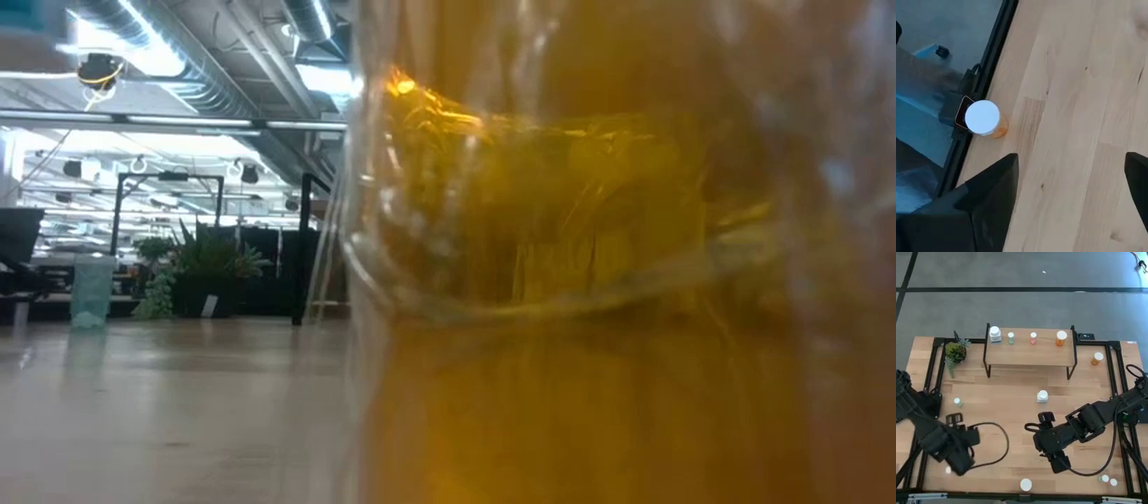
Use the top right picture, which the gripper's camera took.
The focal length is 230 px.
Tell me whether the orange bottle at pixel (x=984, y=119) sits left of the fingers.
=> Yes
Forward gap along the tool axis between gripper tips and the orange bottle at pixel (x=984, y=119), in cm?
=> Looks like 18.1 cm.
